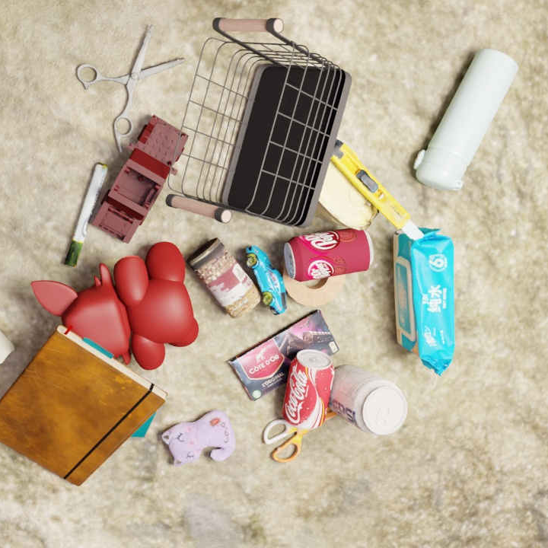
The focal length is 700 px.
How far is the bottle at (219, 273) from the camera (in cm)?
97.6
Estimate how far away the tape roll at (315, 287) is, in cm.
101.7
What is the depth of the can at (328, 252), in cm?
96.9
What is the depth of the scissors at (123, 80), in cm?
93.5
